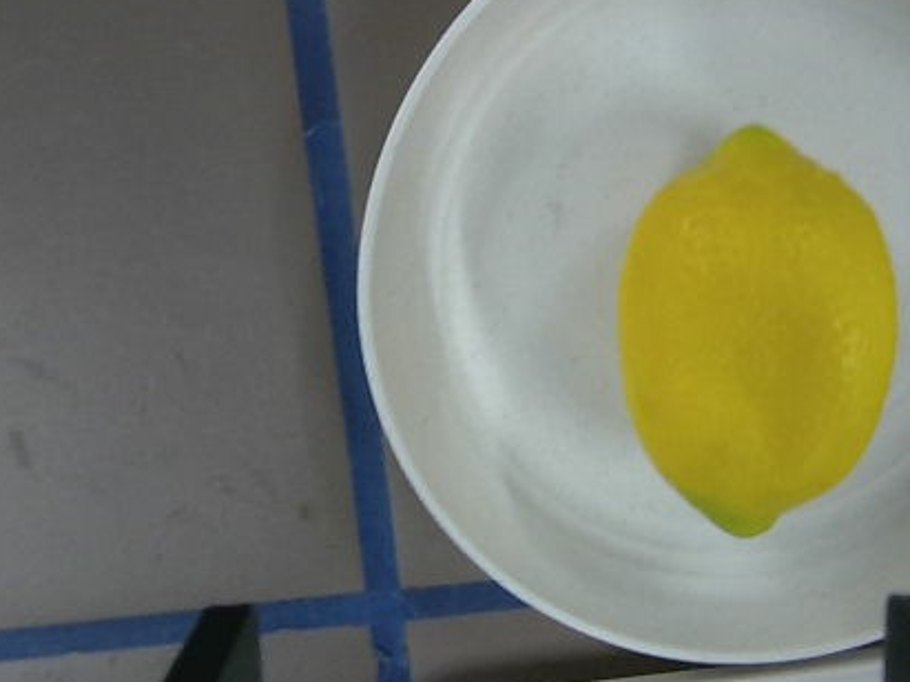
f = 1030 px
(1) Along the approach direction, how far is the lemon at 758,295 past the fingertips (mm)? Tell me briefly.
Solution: The approach-axis offset between the TCP and the lemon at 758,295 is 59 millimetres.
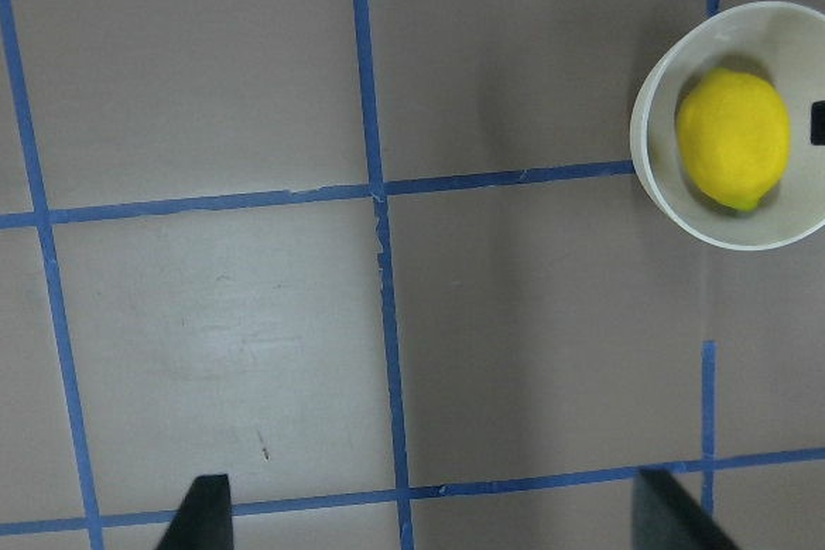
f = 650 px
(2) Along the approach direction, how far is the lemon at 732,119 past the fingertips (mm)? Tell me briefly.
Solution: The approach-axis offset between the TCP and the lemon at 732,119 is 270 millimetres.
